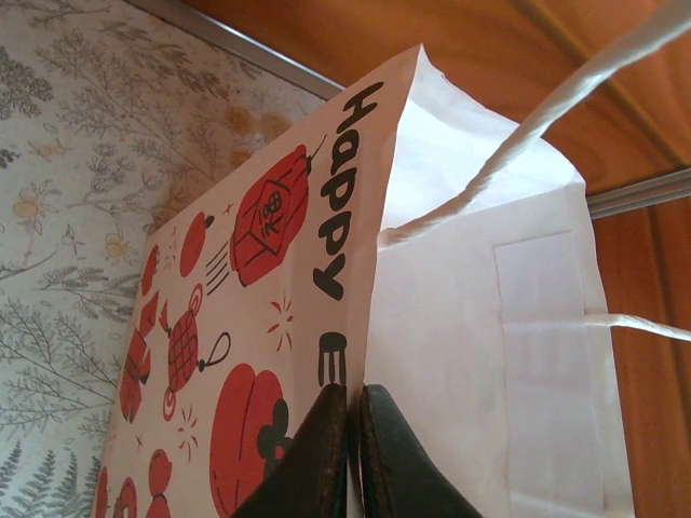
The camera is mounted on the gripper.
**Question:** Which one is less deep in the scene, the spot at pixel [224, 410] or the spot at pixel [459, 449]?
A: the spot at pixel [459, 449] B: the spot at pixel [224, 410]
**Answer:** B: the spot at pixel [224, 410]

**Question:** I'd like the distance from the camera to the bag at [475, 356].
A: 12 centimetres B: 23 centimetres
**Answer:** B: 23 centimetres

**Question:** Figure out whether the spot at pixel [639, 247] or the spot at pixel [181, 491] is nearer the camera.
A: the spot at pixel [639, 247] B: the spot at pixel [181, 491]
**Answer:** B: the spot at pixel [181, 491]

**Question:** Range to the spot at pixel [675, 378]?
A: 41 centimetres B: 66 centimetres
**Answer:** B: 66 centimetres

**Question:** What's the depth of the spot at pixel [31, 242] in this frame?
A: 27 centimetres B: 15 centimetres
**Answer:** A: 27 centimetres

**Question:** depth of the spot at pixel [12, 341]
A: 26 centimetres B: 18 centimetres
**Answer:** A: 26 centimetres

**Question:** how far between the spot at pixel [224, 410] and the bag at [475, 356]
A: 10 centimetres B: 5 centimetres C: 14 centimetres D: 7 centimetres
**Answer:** C: 14 centimetres

